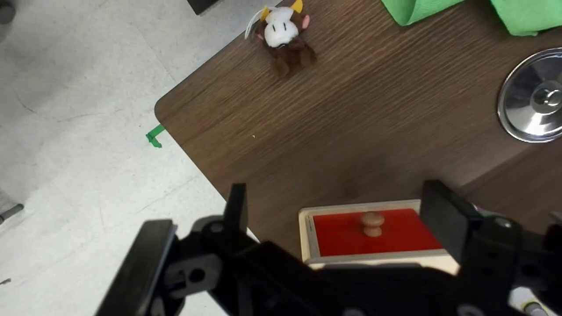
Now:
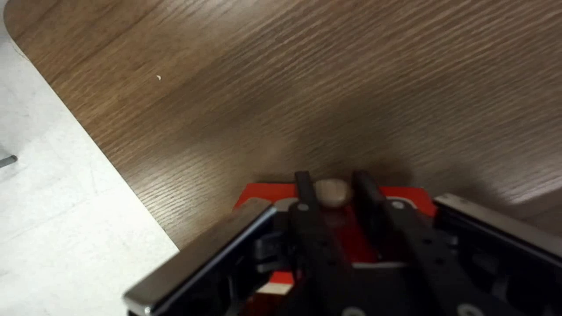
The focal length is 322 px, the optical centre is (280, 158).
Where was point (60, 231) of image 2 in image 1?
[69, 272]
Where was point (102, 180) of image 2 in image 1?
[110, 217]
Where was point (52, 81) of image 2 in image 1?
[182, 144]
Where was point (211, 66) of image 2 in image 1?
[286, 127]
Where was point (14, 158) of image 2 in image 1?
[21, 206]
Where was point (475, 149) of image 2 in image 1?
[435, 159]
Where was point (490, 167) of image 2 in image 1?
[444, 168]
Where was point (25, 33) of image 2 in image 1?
[168, 116]
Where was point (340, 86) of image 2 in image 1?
[360, 132]
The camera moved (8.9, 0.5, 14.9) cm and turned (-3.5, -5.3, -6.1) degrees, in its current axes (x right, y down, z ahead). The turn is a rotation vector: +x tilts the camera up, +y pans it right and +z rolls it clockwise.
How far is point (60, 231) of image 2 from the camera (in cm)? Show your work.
In image 1: (69, 272)
Lens distortion: small
Without the rotation = (69, 272) rotated by (3.5, 5.3, 6.1) degrees = (103, 225)
Parallax in x = 103 - 60 = 43 px
Pixels from centre = 103 - 280 = -177 px
Depth = (focal length × move right - pixels from centre × move ahead) / parallax = (322 × 8.9 - (-177) × 14.9) / 43 = (2865.8 - (-2637.3)) / 43 = 5503.1 / 43 = 128.0 cm
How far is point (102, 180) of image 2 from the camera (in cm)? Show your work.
In image 1: (110, 217)
Lens distortion: small
Without the rotation = (110, 217) rotated by (3.5, 5.3, 6.1) degrees = (144, 179)
Parallax in x = 144 - 102 = 42 px
Pixels from centre = 144 - 280 = -136 px
Depth = (focal length × move right - pixels from centre × move ahead) / parallax = (322 × 8.9 - (-136) × 14.9) / 42 = (2865.8 - (-2026.4)) / 42 = 4892.2 / 42 = 116.5 cm
